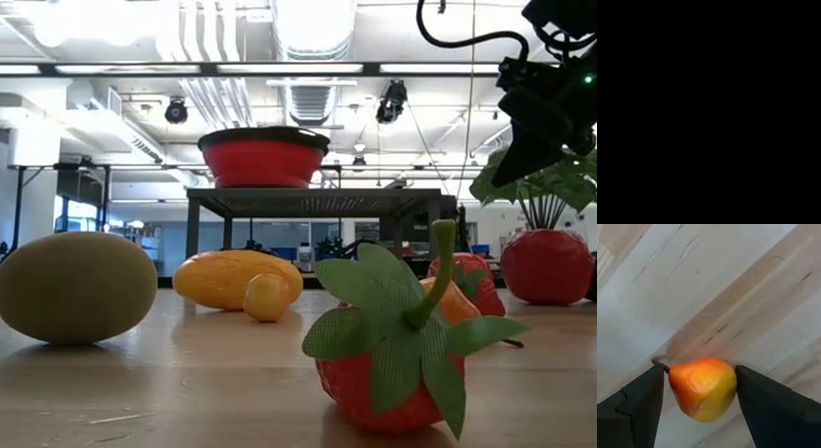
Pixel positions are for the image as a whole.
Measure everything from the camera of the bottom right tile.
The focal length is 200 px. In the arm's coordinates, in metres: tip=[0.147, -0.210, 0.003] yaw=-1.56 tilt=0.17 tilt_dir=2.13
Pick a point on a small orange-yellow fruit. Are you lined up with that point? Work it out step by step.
Small orange-yellow fruit: pixel (703, 388)
Spot straight below the gripper: (700, 373)
Offset right in the image ≈ 0.002 m
Offset up in the image ≈ 0.006 m (measured parallel to the ground, though from here the point appears below the landing spot)
Image right, in the arm's axes = (cos(yaw), sin(yaw)) = (cos(-1.56), sin(-1.56)) = (0.011, -1.000)
Image up, in the arm's axes = (-sin(yaw), cos(yaw)) = (1.000, 0.011)
Move = offset right · image right + offset up · image up = 0.002 · (0.011, -1.000) + 0.006 · (1.000, 0.011) = (0.006, -0.002) m
Target = tip + move = (0.147, -0.210) + (0.006, -0.002) = (0.153, -0.212) m
Length of the move = √(0.006² + (-0.002)²) = 0.006 m
Lined up (within 0.02 m)? 0.006 < 0.02, so yes
